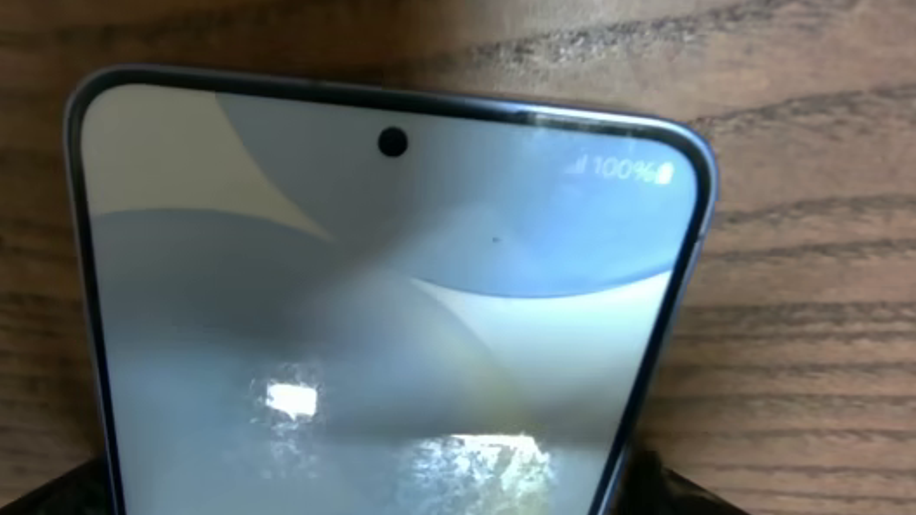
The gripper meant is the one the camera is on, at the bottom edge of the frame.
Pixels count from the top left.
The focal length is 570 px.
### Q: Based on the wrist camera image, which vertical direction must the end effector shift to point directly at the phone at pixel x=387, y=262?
Up

